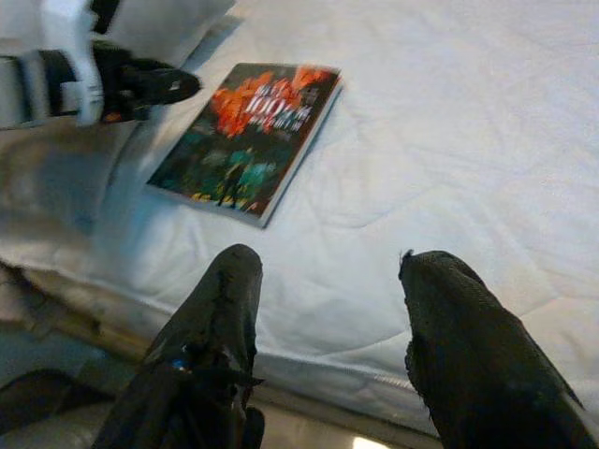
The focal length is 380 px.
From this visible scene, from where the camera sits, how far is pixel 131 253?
1.275 feet

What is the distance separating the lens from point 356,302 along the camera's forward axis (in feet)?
1.001

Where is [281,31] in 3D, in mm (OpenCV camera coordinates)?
(-23, -254, 498)

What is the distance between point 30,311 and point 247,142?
0.458 meters

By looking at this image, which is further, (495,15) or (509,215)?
(495,15)

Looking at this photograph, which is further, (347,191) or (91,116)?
(347,191)

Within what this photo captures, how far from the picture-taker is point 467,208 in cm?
30.8

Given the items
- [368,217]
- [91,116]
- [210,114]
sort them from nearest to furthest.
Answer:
[91,116], [368,217], [210,114]

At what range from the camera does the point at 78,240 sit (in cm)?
41.7

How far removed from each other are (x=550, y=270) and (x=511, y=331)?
256mm

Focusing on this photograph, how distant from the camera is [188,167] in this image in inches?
15.30

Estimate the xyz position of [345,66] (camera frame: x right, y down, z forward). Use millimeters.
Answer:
(55, -179, 432)

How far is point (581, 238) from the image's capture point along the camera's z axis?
27.7 cm

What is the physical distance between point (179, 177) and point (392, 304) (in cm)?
24.5

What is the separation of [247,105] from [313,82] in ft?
0.251

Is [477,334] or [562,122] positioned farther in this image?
[562,122]

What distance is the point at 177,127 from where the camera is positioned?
43.3 centimetres

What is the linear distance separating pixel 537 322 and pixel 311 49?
38.2 centimetres

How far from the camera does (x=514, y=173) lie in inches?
12.37

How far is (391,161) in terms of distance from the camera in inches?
13.66

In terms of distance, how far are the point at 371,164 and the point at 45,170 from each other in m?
0.310

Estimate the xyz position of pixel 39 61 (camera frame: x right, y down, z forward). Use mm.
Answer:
(-165, -102, 238)

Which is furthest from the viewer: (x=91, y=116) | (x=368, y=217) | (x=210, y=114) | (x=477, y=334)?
(x=210, y=114)
